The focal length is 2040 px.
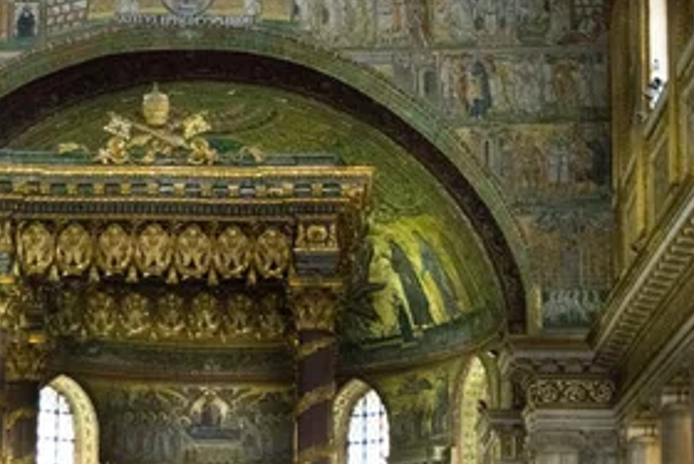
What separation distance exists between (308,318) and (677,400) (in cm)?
480

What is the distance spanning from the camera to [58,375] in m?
37.7

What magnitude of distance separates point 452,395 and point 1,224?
1190cm

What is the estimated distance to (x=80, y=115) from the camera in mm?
30718

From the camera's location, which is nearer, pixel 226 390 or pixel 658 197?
pixel 658 197

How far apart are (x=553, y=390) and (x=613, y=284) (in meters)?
1.66

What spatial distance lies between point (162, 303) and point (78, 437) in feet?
37.1

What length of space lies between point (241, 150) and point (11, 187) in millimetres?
6975

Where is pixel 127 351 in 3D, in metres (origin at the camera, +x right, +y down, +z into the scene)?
(-4.11, 2.23, 38.12)

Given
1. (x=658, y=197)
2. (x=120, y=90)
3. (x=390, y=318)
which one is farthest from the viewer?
(x=390, y=318)

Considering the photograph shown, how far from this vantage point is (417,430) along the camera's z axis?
36382mm

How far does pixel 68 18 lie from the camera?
2874 cm

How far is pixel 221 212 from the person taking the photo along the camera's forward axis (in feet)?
83.5

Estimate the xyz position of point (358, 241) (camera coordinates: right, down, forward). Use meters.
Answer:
(0.15, 0.13, 26.96)

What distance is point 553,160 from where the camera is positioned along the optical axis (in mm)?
28495

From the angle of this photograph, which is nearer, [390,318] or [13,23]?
[13,23]

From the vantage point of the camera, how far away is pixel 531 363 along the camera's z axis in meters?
27.8

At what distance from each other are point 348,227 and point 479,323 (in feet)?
26.3

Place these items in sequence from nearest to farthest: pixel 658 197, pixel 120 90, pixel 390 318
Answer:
pixel 658 197
pixel 120 90
pixel 390 318

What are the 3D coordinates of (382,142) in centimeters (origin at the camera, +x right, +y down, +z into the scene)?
(53, -131, 3027)

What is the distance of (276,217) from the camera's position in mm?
25570

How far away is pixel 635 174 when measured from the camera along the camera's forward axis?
26404 mm
